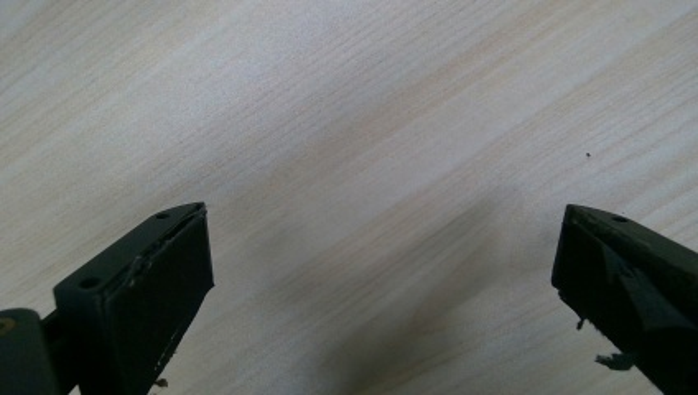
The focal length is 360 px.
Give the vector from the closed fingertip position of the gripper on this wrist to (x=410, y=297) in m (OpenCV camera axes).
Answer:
(0.010, 0.024, 0.000)

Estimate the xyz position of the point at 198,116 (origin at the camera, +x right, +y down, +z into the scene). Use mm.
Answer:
(-49, -27, 115)

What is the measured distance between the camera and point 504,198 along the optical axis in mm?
112

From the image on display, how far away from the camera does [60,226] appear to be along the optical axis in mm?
117

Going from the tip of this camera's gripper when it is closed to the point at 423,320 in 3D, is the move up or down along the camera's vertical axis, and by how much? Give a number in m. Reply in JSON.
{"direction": "down", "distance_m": 0.032}

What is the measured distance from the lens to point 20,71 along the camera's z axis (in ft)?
0.39

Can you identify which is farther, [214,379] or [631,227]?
[214,379]

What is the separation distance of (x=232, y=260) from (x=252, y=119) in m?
0.05

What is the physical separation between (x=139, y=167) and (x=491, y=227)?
0.379ft

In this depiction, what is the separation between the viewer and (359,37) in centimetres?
11.3

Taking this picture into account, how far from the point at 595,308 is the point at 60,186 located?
15.6 cm

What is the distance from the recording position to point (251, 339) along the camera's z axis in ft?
0.38

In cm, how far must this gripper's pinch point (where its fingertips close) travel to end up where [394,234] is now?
0.6

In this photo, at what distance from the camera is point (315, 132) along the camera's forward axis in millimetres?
114

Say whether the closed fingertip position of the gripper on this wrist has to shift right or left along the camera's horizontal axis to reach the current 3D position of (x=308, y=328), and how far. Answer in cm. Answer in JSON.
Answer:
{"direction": "left", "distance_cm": 2.3}

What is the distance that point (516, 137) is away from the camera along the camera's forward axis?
4.41 inches

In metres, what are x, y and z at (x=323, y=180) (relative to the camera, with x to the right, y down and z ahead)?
(-0.008, -0.006, 0.114)

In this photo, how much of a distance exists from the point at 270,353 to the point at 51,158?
97 millimetres

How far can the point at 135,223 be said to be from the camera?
117mm

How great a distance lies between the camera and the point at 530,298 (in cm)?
11.3

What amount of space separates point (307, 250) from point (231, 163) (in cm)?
3.7

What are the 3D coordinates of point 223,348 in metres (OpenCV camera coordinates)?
(-0.041, 0.049, 0.116)

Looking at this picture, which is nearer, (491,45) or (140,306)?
(140,306)

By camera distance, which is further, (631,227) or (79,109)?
(79,109)

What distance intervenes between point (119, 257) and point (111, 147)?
70 millimetres
